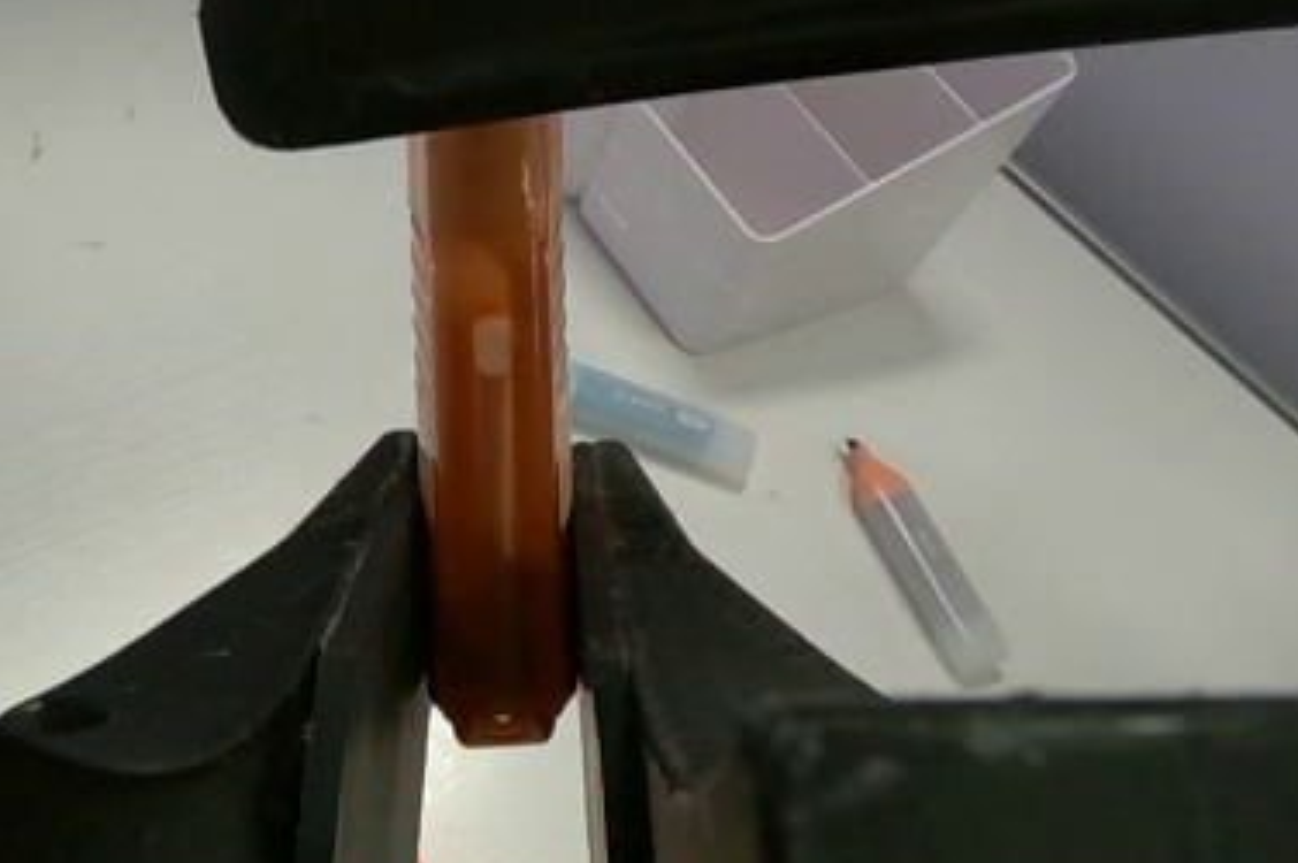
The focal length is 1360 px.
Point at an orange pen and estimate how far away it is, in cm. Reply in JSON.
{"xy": [485, 184], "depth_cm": 10.9}
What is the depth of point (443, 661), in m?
0.101
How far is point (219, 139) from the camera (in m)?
0.549
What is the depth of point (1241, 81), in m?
0.681
